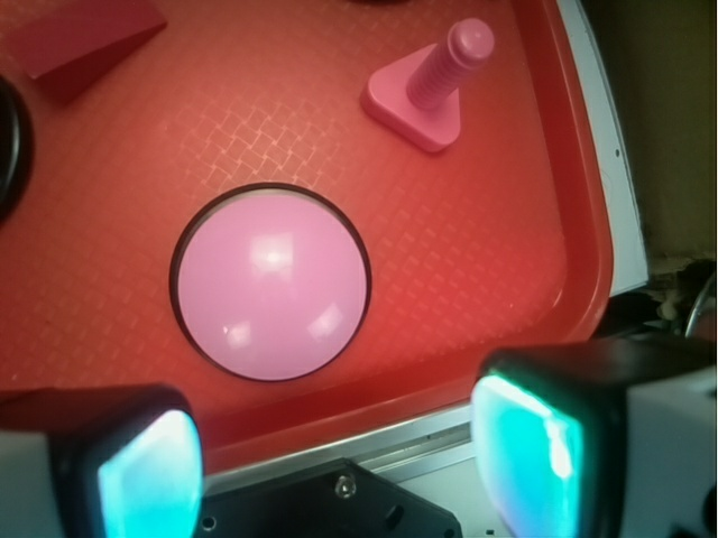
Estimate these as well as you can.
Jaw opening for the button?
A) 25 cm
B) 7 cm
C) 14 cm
B
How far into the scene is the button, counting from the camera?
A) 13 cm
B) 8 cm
A
